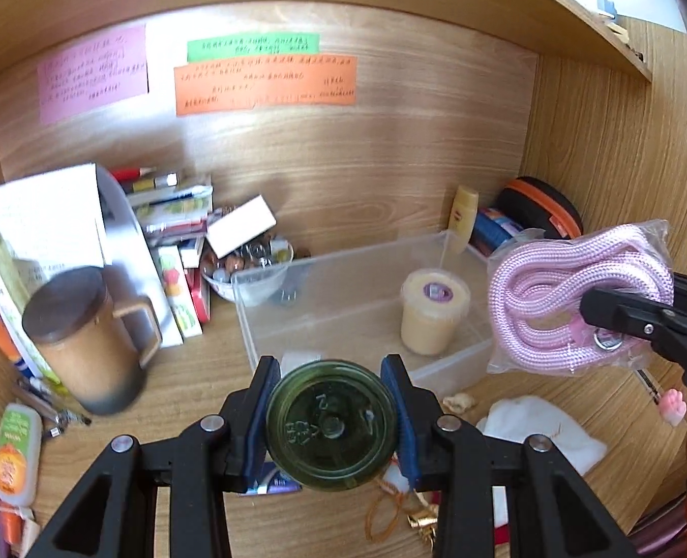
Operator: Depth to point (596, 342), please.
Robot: Approx. 11.8cm
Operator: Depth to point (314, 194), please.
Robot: Approx. 38.6cm
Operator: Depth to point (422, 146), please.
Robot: Approx. 39.6cm
